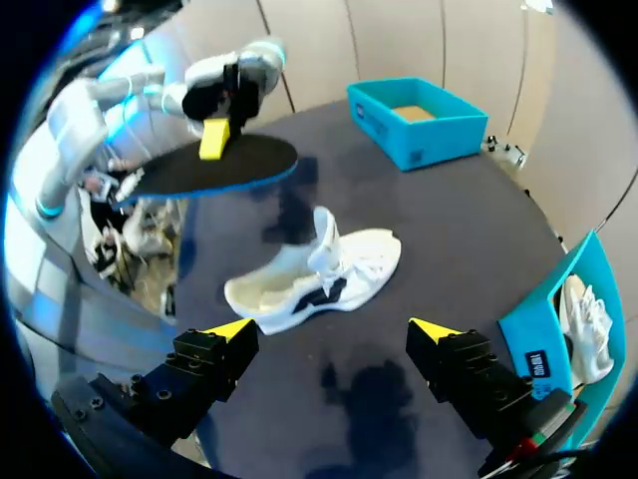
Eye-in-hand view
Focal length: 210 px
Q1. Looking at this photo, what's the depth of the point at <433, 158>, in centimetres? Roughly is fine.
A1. 47

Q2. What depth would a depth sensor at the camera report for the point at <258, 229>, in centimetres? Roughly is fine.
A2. 47

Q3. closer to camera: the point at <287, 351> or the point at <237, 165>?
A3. point at <237, 165>

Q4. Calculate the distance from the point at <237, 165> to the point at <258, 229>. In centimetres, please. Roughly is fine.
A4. 32

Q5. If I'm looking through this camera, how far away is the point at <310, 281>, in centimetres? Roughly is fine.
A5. 27

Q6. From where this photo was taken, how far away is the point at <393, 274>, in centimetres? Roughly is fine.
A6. 36

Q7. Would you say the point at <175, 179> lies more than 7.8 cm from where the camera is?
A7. yes

